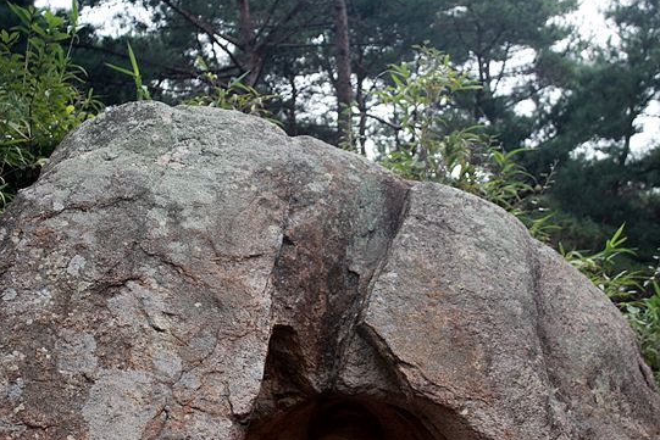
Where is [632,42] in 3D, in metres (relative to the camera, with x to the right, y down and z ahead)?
(4.13, -2.43, 12.22)

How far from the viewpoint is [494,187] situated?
510cm

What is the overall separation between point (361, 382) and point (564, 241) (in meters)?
6.98

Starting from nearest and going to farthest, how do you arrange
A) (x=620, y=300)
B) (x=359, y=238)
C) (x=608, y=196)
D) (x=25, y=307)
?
(x=25, y=307) < (x=359, y=238) < (x=620, y=300) < (x=608, y=196)

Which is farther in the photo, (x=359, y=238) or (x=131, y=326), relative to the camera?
(x=359, y=238)

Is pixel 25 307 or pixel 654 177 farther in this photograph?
pixel 654 177

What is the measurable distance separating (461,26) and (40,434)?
31.8 feet

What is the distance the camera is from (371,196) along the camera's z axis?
3.62 metres

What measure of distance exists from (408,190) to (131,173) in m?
1.12

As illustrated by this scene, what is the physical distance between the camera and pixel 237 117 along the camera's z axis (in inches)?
139

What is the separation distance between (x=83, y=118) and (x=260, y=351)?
2.04 m

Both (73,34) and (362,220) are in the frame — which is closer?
(362,220)

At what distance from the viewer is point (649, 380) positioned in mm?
3854

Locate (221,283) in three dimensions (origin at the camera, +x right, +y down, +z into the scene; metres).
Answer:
(-0.37, 0.22, 3.07)

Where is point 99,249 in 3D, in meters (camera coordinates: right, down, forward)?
(-0.77, 0.10, 3.03)

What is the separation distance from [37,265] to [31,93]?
1651 mm

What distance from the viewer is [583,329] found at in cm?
359

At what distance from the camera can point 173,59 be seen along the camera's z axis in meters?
9.37

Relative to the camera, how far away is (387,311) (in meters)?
3.22

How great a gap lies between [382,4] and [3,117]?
789 centimetres

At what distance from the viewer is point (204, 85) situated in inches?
354

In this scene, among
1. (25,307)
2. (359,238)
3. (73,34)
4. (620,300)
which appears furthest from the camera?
(620,300)

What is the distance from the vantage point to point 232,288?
3.07 m
